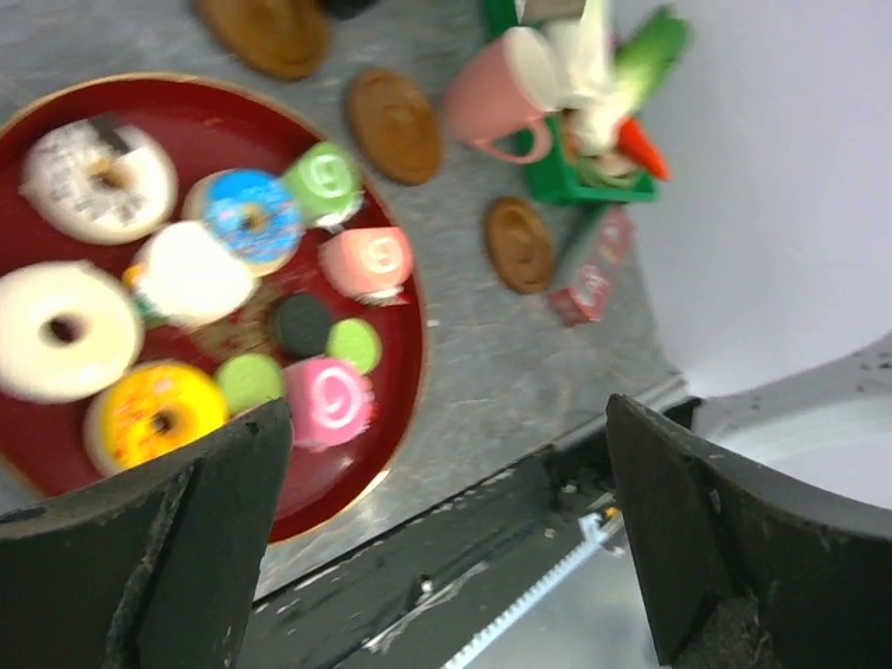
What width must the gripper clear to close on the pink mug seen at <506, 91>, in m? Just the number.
0.096
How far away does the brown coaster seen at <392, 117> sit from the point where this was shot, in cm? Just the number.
49.6
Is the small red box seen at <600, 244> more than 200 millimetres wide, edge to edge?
no
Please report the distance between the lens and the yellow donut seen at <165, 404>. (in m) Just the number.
0.296
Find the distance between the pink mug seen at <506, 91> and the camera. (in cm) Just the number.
49.7
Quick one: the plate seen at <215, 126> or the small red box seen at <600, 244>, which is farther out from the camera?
small red box
